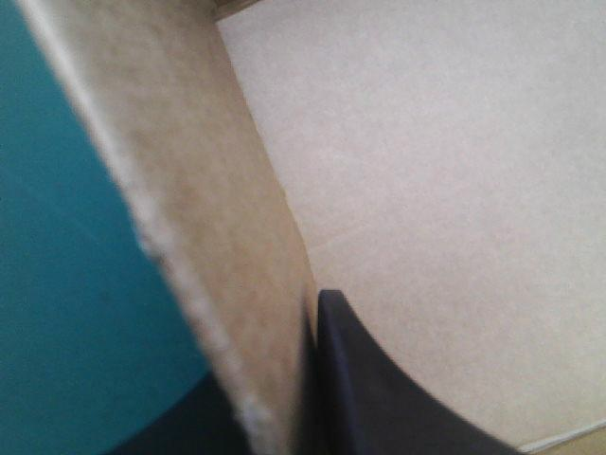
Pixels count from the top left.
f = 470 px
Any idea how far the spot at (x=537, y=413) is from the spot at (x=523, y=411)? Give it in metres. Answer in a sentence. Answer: I'd say 0.005 meters.
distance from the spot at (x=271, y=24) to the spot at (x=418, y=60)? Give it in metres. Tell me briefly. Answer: Roughly 0.054 meters.
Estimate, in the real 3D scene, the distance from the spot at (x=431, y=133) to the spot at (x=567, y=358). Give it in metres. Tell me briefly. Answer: Close to 0.098 meters.
